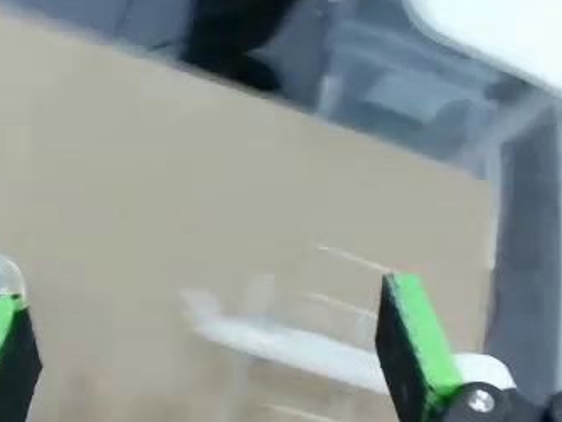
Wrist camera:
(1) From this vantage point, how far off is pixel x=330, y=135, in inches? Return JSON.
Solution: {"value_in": 22}
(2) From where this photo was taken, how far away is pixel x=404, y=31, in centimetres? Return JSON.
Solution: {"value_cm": 171}
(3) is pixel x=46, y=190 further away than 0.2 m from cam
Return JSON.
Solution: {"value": true}
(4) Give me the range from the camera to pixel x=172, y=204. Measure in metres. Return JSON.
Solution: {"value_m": 0.48}
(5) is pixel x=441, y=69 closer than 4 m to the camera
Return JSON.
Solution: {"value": true}
